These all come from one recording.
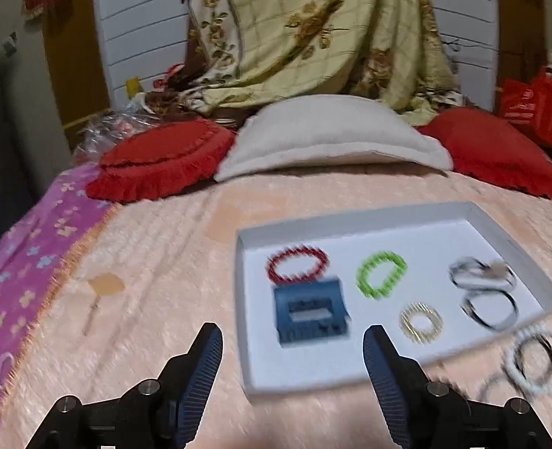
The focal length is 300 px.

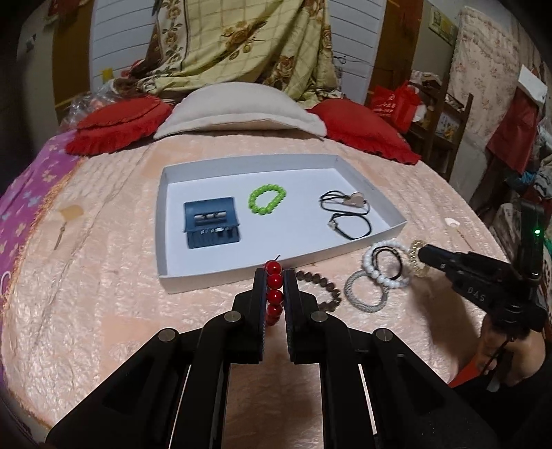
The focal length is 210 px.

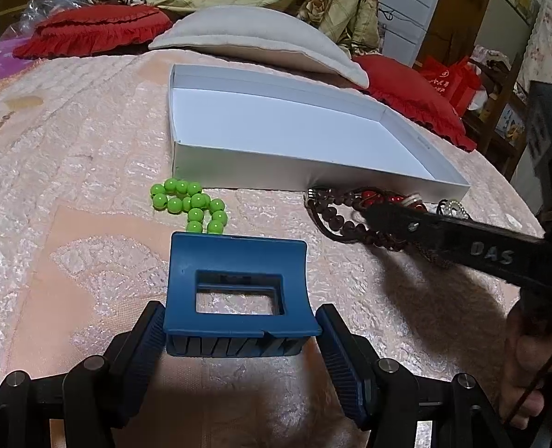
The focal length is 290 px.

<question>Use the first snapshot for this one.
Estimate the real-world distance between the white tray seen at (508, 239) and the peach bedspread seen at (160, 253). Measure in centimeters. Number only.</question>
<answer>46.8</answer>
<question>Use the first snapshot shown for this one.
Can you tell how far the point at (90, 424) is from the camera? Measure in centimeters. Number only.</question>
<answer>5.7</answer>
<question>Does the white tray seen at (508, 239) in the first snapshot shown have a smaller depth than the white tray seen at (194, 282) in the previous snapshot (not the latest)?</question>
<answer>Nope.</answer>
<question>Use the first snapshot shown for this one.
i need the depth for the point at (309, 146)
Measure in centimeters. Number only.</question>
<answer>51.4</answer>
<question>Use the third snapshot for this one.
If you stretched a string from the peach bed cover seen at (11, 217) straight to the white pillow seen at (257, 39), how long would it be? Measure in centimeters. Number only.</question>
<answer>50.0</answer>
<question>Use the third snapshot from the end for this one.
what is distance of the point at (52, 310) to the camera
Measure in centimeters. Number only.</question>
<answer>31.1</answer>
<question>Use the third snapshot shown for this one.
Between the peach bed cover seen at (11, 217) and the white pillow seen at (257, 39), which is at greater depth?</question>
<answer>white pillow</answer>
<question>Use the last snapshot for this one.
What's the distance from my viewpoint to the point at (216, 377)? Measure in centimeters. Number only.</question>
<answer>10.5</answer>
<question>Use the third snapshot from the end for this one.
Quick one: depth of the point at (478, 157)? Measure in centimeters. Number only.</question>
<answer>50.1</answer>
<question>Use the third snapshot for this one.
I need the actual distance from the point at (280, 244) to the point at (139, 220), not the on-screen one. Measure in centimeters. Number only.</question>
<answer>8.5</answer>
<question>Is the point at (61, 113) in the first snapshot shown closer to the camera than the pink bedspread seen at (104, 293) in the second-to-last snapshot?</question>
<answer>Nope.</answer>
